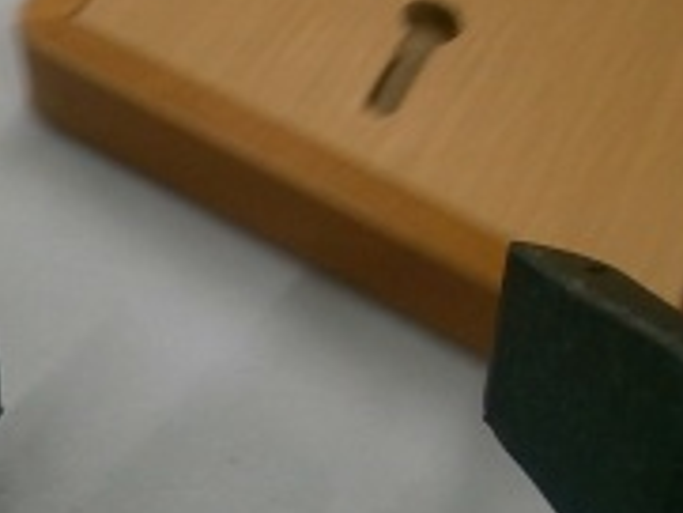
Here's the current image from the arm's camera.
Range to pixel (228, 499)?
11.5 cm.
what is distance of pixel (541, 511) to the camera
12.8 cm.
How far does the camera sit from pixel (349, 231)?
13.0 cm.
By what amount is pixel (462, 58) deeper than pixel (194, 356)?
2.3 cm.
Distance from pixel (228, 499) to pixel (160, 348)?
2.6 cm.
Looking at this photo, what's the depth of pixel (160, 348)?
12.5 cm.
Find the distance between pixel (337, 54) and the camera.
14.2 cm.
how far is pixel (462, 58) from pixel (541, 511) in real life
7.6 cm.
